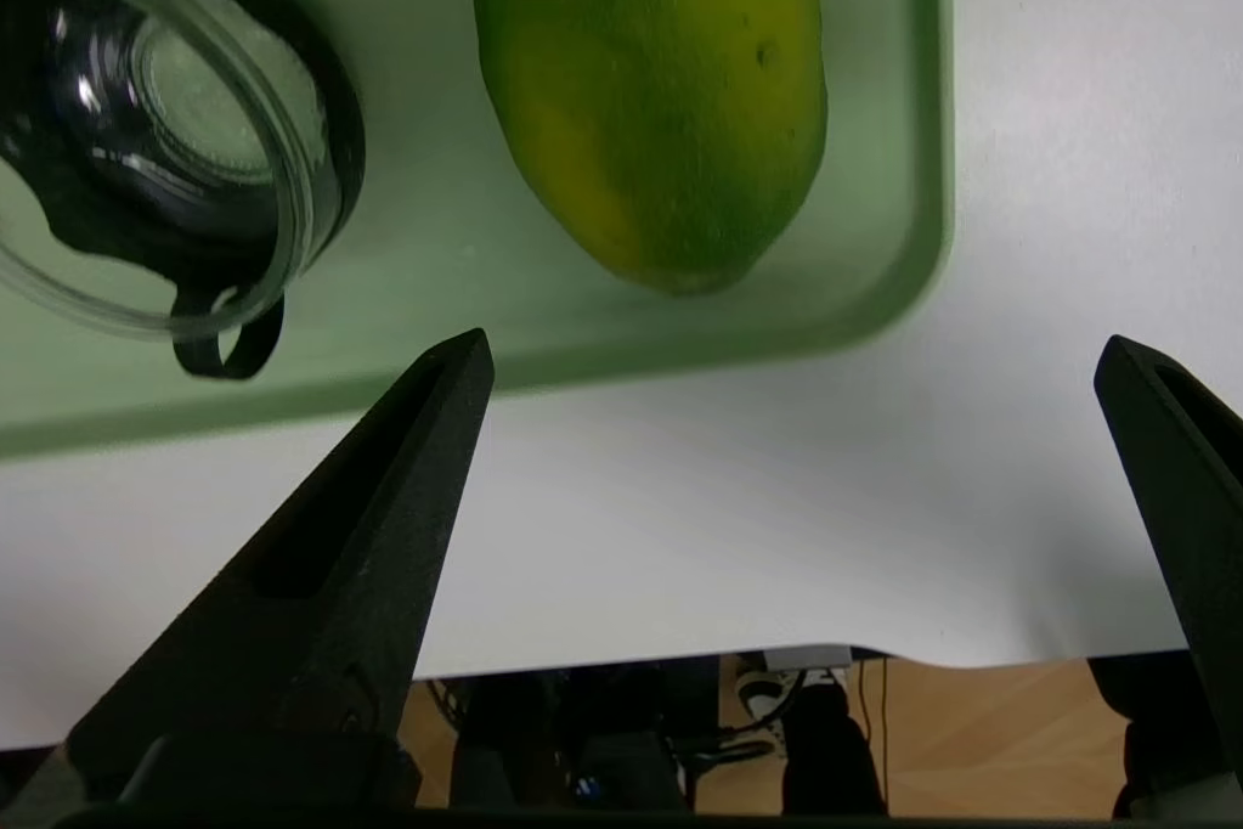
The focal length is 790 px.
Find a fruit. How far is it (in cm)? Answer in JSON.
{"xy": [657, 113], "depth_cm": 12.7}
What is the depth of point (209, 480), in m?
0.264
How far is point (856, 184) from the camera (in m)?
0.197
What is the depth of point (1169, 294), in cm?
21.3
